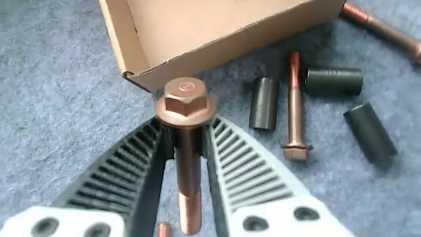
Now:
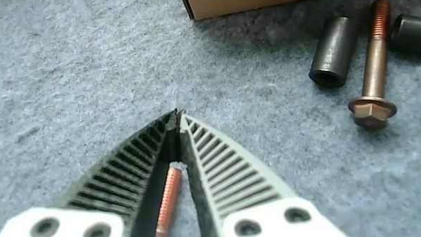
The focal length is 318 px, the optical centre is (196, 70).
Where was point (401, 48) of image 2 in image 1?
[312, 92]
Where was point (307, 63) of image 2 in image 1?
[247, 113]
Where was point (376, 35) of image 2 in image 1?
[292, 86]
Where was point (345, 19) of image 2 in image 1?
[267, 79]
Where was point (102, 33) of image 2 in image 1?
[79, 117]
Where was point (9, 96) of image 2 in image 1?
[15, 188]
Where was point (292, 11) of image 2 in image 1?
[228, 70]
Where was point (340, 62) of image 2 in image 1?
[268, 116]
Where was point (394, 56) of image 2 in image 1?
[309, 96]
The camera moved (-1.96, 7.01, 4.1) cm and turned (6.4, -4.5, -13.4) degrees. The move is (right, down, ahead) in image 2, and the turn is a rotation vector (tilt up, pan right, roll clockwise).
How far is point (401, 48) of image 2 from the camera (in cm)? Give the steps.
Same point in image 1: (312, 92)
Lens distortion: small
Corrected for the turn = (312, 92) rotated by (-6.4, 4.5, 13.4) degrees = (330, 160)
Parallax in y = 160 - 48 = 112 px
Pixels from centre = 160 - 70 = 90 px
Depth = (focal length * move down - pixels from centre * move ahead) / parallax = (318 * 7.01 - 90 * 4.1) / 112 = (2229.18 - 369) / 112 = 1860.18 / 112 = 16.6 cm
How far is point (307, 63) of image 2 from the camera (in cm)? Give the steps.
Same point in image 1: (247, 113)
Lens distortion: small
Corrected for the turn = (247, 113) rotated by (-6.4, 4.5, 13.4) degrees = (258, 165)
Parallax in y = 165 - 63 = 102 px
Pixels from centre = 165 - 70 = 95 px
Depth = (focal length * move down - pixels from centre * move ahead) / parallax = (318 * 7.01 - 95 * 4.1) / 102 = (2229.18 - 389.5) / 102 = 1839.68 / 102 = 18.0 cm
